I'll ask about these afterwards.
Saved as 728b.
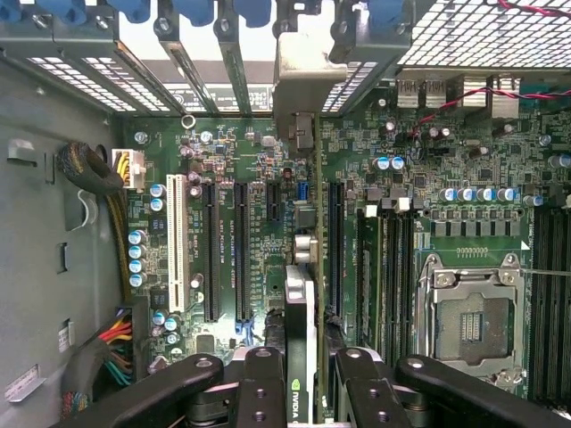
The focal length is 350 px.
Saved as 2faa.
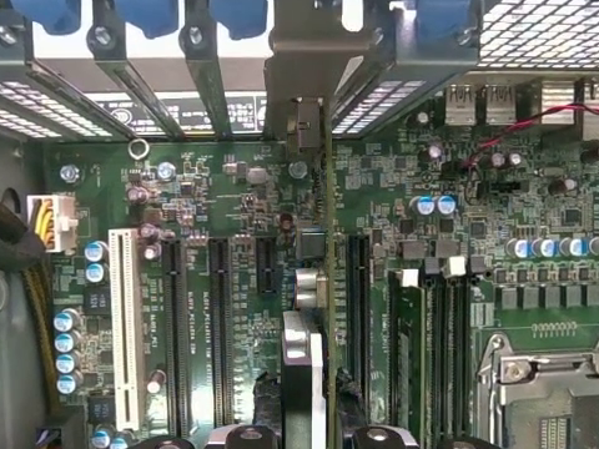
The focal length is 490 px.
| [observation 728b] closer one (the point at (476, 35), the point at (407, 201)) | the point at (476, 35) |
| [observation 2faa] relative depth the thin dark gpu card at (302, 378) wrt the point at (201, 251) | -8.4 cm |
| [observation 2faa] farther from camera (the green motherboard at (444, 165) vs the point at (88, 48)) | the green motherboard at (444, 165) |
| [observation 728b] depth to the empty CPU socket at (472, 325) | 24.0 cm |
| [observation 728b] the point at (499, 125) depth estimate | 23.1 cm |
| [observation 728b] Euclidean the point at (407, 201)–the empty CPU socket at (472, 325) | 10.3 cm |
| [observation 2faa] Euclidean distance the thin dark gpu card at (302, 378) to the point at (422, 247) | 11.0 cm |
